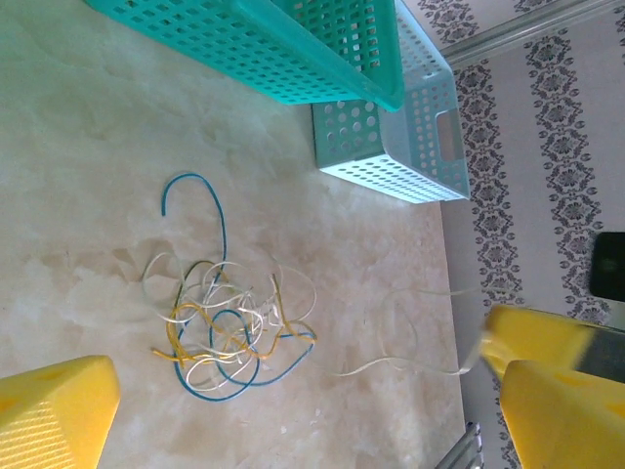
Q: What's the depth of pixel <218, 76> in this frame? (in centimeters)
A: Approx. 30 centimeters
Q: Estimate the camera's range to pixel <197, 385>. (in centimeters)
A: Approx. 25 centimeters
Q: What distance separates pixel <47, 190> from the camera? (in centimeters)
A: Approx. 20 centimeters
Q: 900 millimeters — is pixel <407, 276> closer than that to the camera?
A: Yes
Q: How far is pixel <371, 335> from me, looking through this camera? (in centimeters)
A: Approx. 44 centimeters
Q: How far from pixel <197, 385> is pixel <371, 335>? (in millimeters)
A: Approx. 241 millimeters
